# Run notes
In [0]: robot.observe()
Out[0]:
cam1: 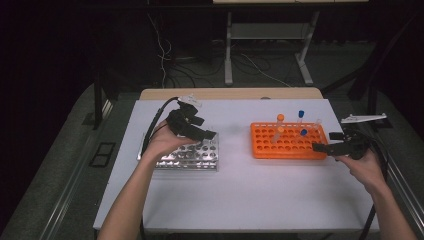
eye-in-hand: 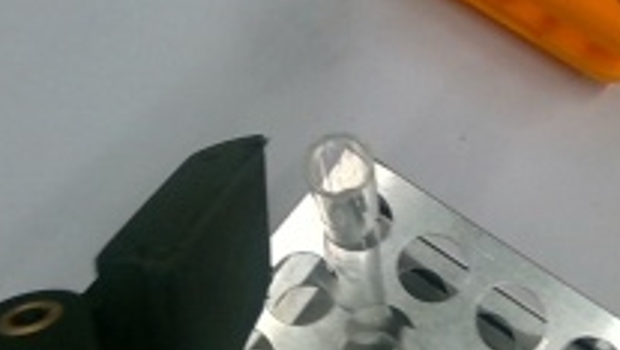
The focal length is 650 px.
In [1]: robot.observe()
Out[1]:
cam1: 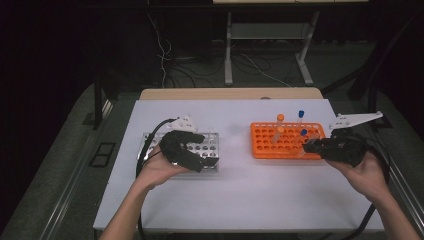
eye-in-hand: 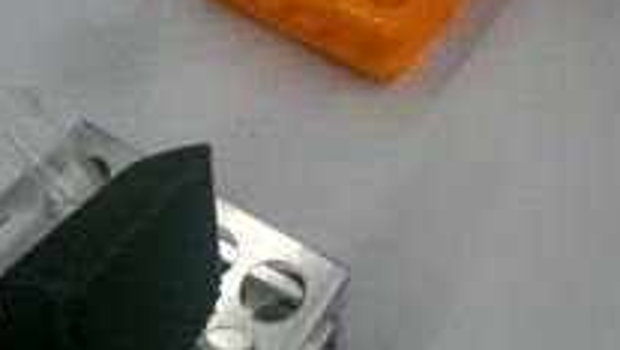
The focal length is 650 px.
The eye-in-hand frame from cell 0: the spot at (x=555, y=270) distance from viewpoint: 9.4 inches
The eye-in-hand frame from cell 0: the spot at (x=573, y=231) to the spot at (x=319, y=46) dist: 5.2 inches
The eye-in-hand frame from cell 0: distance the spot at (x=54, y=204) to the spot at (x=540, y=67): 8.1 inches
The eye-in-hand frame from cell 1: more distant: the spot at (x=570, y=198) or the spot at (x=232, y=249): the spot at (x=570, y=198)
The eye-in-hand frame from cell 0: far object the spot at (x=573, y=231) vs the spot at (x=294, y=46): the spot at (x=294, y=46)
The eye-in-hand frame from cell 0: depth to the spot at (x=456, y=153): 10.3 inches
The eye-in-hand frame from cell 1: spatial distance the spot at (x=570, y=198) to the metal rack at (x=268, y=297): 6.5 inches
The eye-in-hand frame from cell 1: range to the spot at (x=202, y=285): 3.8 inches
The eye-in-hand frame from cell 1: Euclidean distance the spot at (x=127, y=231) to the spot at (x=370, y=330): 7.6 inches
